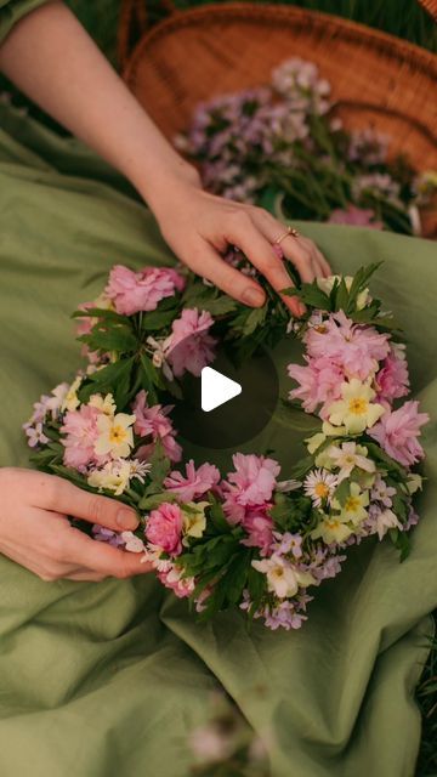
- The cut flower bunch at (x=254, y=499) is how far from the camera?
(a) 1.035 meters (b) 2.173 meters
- a
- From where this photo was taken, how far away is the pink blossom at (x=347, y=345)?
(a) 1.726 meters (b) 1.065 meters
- b
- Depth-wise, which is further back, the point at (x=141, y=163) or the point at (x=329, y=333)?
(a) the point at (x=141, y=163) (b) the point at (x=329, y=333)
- a
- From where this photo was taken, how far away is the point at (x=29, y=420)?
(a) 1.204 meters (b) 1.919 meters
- a
